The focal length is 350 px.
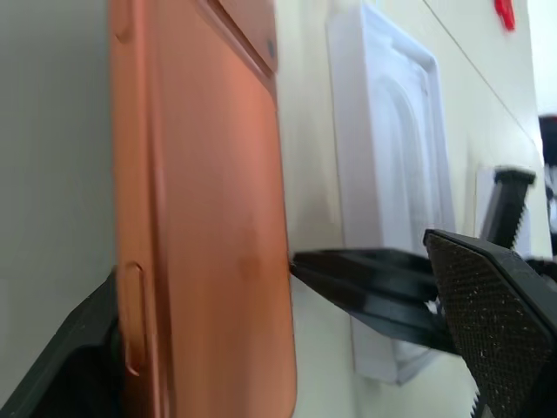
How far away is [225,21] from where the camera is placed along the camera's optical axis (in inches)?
4.09

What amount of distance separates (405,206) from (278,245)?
0.406 ft

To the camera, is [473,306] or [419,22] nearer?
[473,306]

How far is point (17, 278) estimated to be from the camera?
7.8cm

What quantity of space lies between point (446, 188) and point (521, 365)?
0.666ft

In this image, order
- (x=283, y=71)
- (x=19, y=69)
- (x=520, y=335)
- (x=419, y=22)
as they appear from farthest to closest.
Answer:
(x=419, y=22), (x=283, y=71), (x=19, y=69), (x=520, y=335)

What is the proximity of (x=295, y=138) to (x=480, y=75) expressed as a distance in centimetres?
34.5

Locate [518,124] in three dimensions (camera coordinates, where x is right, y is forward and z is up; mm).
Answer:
(360, 511, 127)

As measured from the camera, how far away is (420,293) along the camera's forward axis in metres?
0.121

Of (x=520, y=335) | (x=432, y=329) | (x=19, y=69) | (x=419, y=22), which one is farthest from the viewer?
(x=419, y=22)

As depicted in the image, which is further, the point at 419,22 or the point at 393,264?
the point at 419,22

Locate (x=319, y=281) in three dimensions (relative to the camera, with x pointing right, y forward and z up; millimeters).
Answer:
(16, 130, -27)

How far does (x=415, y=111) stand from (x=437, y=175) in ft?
0.159

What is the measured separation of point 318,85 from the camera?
17.4cm

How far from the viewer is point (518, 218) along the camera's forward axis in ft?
0.465

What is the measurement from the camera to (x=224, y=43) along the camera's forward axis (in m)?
0.103

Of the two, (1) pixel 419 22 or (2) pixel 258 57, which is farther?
(1) pixel 419 22

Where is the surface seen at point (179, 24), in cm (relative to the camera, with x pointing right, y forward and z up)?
(-2.4, 8.1, 4.4)

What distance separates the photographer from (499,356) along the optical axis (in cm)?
6.6

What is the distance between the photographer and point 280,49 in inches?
6.14

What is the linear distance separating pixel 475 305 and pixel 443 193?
0.620 ft

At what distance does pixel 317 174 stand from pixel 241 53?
0.070 m

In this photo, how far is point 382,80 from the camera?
0.213 m
